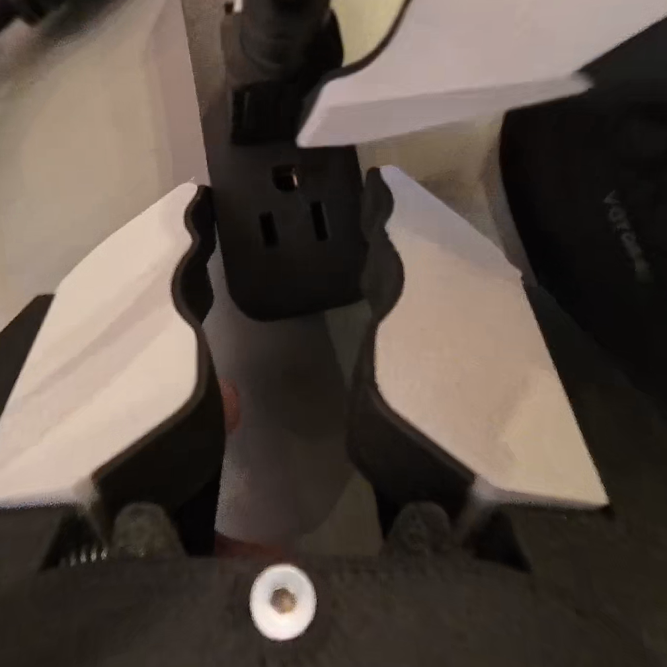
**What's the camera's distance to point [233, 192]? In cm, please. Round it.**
13

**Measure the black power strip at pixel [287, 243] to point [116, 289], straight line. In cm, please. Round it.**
5

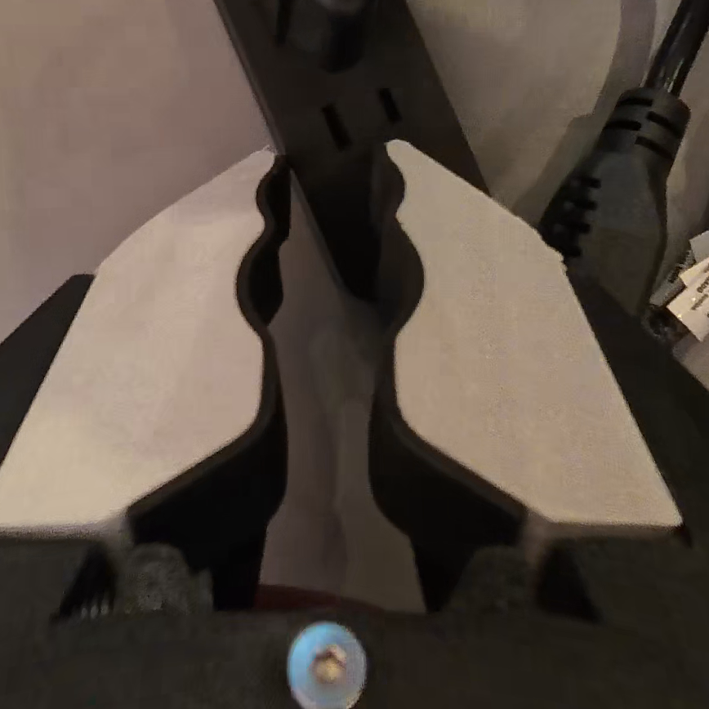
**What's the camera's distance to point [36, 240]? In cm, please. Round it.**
15

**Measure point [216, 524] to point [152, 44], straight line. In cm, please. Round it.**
13

